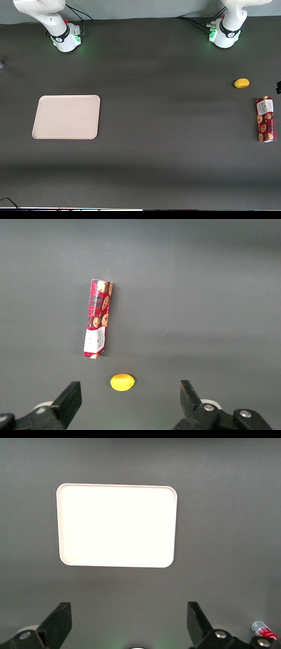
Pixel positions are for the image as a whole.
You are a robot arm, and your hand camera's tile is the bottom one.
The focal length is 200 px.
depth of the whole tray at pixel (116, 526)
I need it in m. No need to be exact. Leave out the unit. 0.62
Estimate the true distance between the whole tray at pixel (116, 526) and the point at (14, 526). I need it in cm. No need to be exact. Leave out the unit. 32
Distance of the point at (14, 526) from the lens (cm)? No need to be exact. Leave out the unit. 61
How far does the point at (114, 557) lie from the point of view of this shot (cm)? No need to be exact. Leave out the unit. 65
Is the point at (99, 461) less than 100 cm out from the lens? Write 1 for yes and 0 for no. 1
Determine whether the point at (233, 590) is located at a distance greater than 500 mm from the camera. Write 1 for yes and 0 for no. 1
